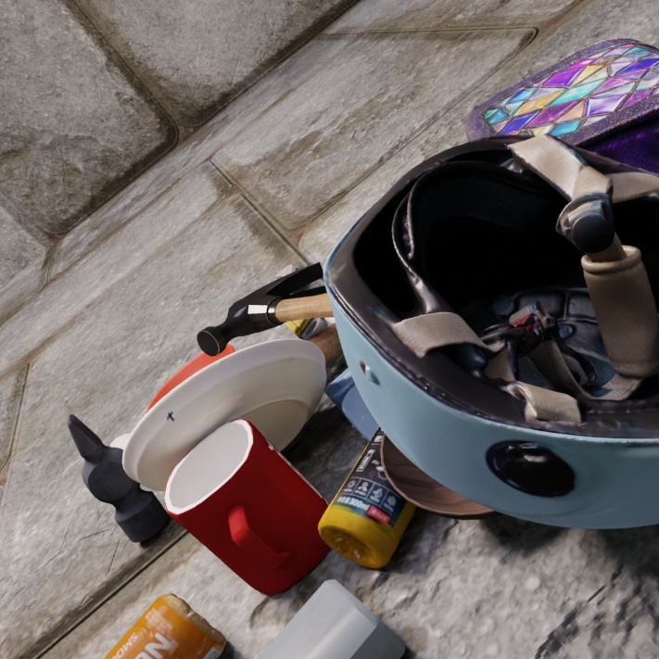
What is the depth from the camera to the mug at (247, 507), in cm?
60.3
